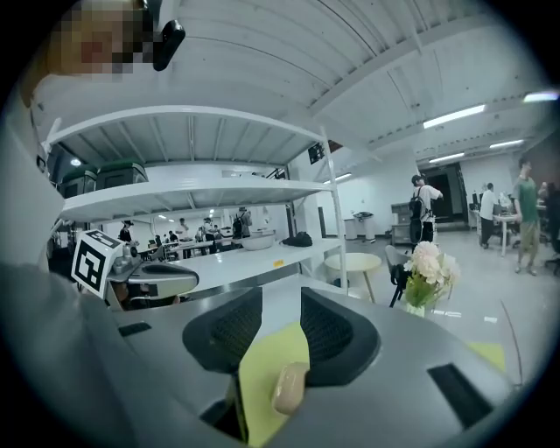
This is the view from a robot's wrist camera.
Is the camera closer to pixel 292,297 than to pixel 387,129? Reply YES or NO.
YES
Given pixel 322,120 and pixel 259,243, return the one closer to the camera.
pixel 259,243
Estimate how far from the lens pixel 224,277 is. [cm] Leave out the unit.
53.1
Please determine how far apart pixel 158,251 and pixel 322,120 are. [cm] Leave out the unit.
414.2
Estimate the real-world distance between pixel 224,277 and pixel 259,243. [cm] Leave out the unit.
44.5
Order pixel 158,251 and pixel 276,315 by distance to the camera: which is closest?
pixel 276,315
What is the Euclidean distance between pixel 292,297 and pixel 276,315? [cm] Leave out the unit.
24.3
